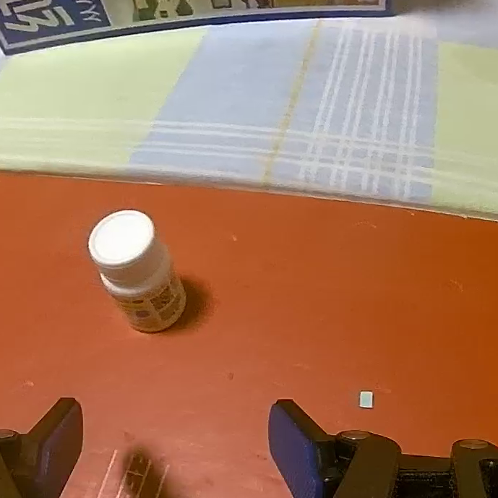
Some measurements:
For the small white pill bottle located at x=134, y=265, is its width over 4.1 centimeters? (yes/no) no
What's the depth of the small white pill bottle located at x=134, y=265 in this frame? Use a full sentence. The estimated depth of the small white pill bottle located at x=134, y=265 from the camera is 184 millimeters.
